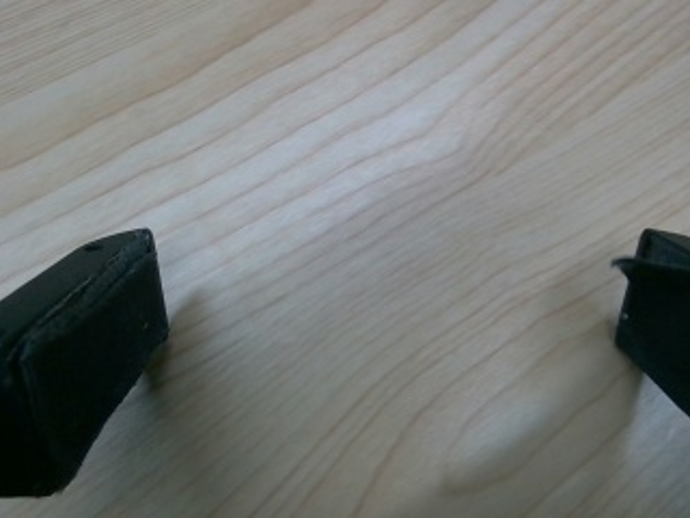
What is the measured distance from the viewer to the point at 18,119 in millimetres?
118

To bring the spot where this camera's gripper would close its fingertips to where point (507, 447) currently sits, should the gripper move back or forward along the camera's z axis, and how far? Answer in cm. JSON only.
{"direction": "back", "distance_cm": 2.5}

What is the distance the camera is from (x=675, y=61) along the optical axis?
0.407 ft

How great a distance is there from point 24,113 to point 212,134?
4.8 centimetres

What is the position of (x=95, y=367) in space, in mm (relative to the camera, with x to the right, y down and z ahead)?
(-35, 15, 66)

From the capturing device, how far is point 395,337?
0.313ft

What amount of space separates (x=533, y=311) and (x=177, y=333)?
7.4cm

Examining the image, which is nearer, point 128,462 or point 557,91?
point 128,462

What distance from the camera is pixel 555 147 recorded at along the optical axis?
0.113 m

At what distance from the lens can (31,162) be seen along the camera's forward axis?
0.370 ft

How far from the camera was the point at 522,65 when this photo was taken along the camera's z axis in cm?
12.4

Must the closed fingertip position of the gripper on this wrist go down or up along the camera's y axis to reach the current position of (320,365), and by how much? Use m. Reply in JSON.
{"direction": "down", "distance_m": 0.019}

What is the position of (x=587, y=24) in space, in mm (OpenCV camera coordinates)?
(69, -66, 129)

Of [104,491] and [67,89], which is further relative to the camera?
[67,89]

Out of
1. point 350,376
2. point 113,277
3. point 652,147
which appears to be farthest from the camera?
point 652,147

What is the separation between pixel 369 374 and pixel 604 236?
0.203 feet

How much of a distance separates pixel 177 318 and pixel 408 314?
48 mm

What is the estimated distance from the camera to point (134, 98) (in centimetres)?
12.0

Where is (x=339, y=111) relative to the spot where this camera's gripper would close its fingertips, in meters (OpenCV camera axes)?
(-0.014, -0.039, 0.007)

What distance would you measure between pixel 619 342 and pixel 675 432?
0.019 m

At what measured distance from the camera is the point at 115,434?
0.290 feet

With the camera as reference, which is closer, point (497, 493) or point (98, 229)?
point (497, 493)

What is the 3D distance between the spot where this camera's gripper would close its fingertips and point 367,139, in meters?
0.032

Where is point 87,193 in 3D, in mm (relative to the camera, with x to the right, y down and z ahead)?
(-59, -15, 109)

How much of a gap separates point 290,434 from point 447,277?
1.78 inches

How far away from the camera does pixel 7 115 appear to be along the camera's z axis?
118mm

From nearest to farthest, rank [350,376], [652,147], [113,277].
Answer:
[113,277]
[350,376]
[652,147]
